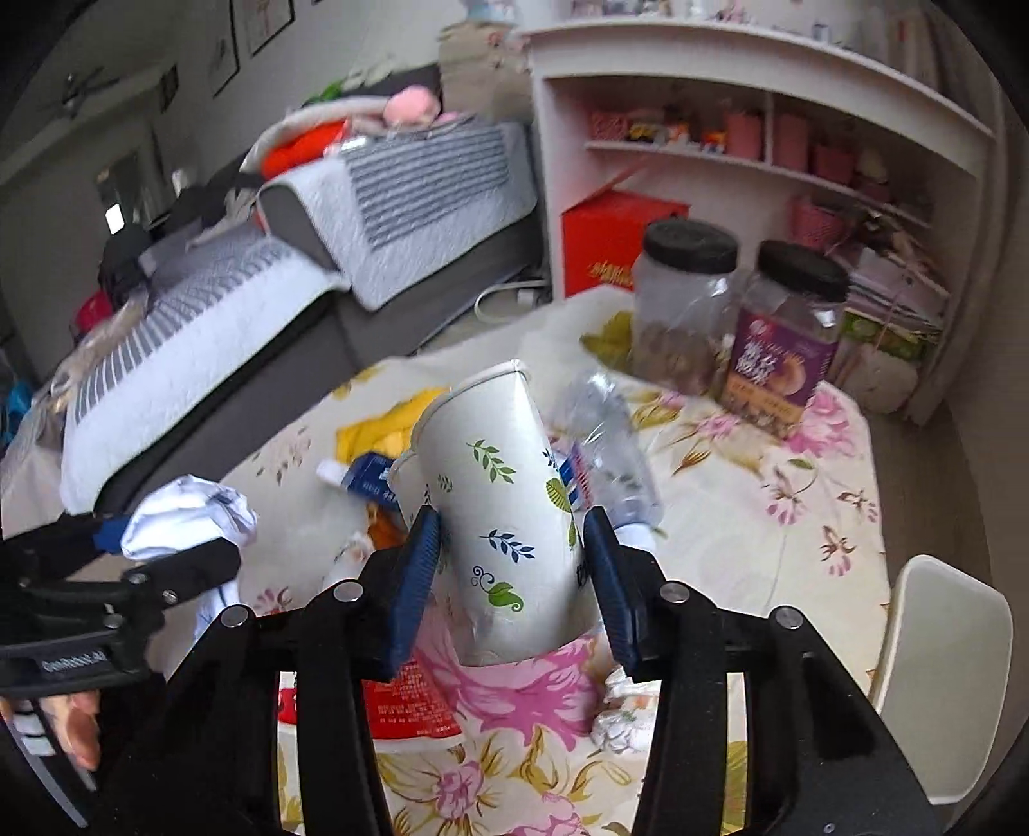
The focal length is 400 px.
The paper cup at (x=519, y=590): how wide in centimetres? Tell me briefly. -> Approximately 3.6 centimeters.
Need depth of the paper cup at (x=519, y=590) from the camera. In centimetres, please. Tell me briefly. -> 9.8 centimeters, roughly.
